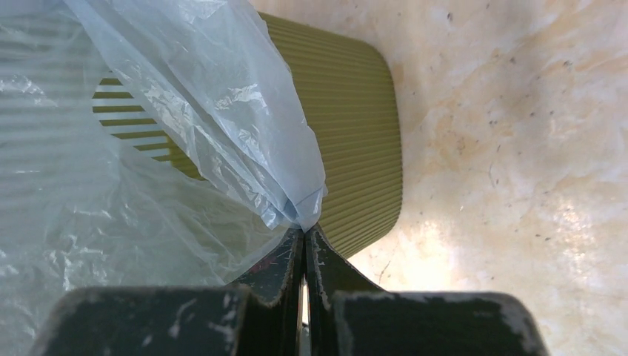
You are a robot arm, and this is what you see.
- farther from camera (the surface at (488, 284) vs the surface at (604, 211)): The surface at (488, 284).
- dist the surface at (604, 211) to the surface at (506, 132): 7cm.
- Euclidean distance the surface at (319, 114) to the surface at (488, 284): 18cm.
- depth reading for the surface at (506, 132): 22cm.
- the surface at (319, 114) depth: 21cm.
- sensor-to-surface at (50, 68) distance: 19cm.
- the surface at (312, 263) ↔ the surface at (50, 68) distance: 21cm.
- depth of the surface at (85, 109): 20cm.
